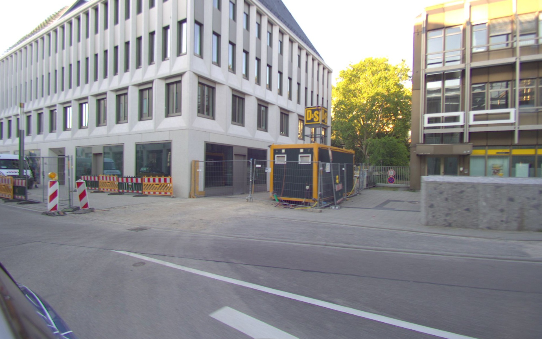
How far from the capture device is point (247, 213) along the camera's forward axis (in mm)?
10470

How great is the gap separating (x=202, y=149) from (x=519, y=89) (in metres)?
18.9

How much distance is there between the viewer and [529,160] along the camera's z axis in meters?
20.3

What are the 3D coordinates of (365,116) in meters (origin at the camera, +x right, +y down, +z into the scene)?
(20.55, -10.50, 58.74)

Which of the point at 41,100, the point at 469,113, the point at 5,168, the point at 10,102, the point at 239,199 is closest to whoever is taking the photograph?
the point at 239,199

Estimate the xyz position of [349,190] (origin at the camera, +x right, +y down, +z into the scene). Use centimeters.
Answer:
(477, 121, 1622)

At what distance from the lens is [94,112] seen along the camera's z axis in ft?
66.5

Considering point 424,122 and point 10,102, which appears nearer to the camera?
point 424,122

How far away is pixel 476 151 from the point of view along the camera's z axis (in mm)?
18616

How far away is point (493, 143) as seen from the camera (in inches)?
709

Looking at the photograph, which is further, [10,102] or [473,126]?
[10,102]

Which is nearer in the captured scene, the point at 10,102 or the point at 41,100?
the point at 41,100

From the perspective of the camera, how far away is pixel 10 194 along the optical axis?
1271cm

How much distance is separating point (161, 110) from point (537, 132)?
22449 millimetres

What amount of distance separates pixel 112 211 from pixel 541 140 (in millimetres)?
23401

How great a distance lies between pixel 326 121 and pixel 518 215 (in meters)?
9.86

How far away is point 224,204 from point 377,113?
56.0 metres

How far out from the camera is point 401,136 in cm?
5015

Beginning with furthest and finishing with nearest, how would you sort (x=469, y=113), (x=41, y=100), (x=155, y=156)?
1. (x=155, y=156)
2. (x=41, y=100)
3. (x=469, y=113)

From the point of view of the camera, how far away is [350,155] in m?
16.9

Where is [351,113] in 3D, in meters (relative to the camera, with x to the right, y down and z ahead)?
(17.66, -11.04, 58.50)

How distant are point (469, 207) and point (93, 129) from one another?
2230 centimetres

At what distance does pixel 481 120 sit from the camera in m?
18.4
